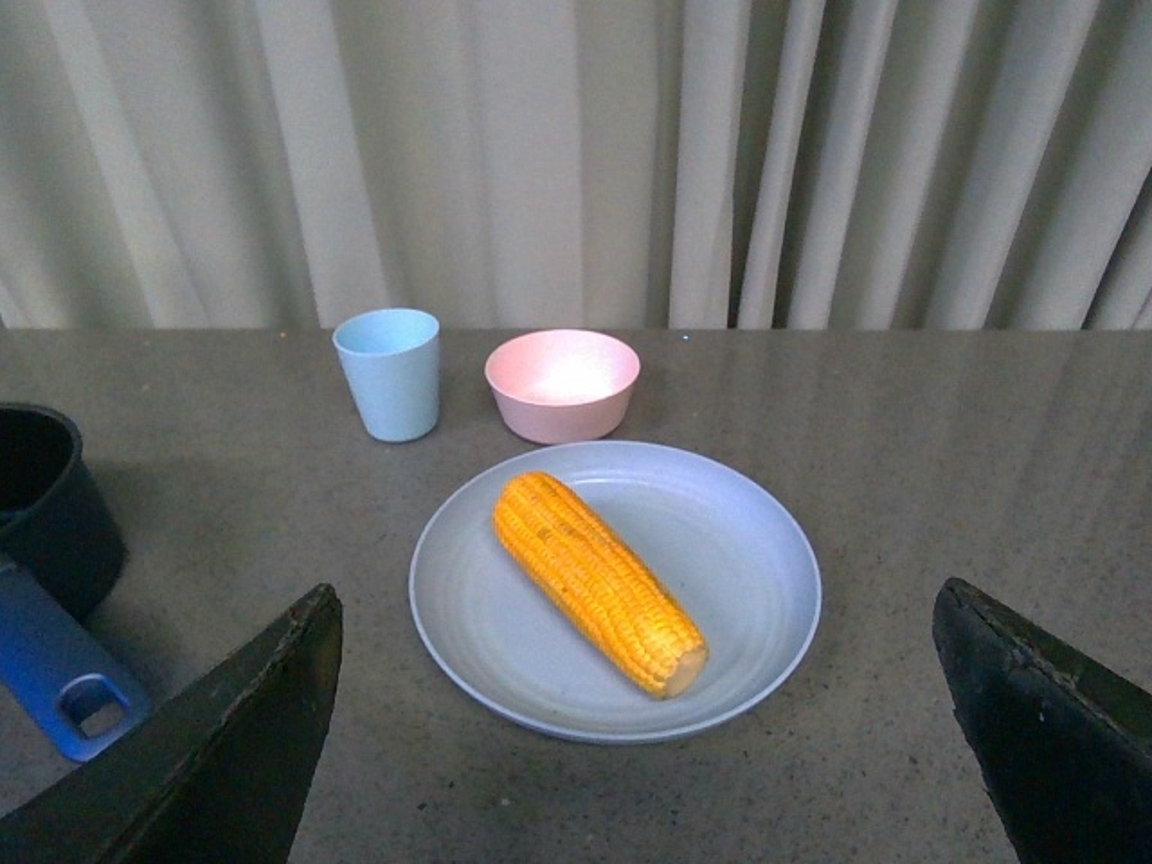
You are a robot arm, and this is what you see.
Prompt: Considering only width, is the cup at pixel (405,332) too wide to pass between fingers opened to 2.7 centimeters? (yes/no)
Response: yes

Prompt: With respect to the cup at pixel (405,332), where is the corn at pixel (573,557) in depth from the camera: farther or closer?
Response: closer

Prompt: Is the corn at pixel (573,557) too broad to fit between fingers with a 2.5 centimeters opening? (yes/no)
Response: yes

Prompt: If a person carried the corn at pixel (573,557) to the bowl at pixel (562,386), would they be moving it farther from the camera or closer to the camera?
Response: farther

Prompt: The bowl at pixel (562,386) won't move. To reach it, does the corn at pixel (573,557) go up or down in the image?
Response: up

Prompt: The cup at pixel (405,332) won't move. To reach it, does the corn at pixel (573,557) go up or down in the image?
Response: up

